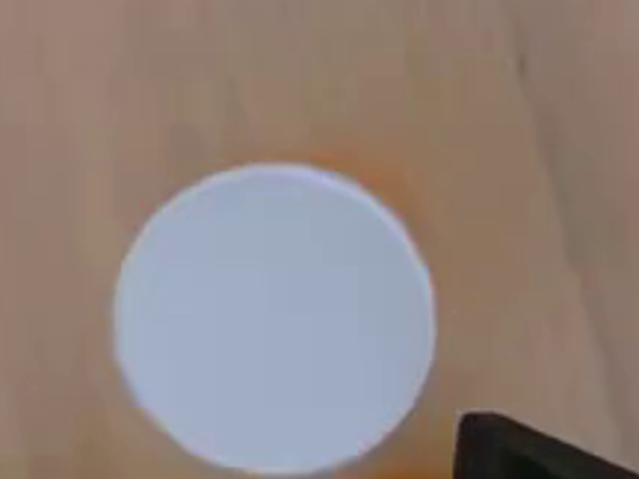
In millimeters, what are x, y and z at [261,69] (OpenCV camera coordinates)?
(-13, -34, 197)

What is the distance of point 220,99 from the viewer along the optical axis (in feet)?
0.651

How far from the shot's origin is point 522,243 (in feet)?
0.652

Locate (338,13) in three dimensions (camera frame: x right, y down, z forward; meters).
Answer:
(0.003, -0.044, 0.194)

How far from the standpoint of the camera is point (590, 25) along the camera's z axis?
0.760 ft

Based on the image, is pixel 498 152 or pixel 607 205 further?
pixel 607 205

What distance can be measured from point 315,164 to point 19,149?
0.064 meters

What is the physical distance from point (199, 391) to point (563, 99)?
13.2cm

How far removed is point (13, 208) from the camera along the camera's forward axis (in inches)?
8.14

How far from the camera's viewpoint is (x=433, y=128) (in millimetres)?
196

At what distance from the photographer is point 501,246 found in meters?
0.199

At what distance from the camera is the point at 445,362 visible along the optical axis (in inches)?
8.04

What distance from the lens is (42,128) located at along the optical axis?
203mm

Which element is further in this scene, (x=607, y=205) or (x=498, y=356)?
(x=607, y=205)

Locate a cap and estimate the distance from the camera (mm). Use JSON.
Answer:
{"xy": [276, 317], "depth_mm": 135}

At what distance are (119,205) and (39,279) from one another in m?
0.026

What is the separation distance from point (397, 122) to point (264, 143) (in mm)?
26

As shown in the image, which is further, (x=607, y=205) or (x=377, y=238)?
(x=607, y=205)
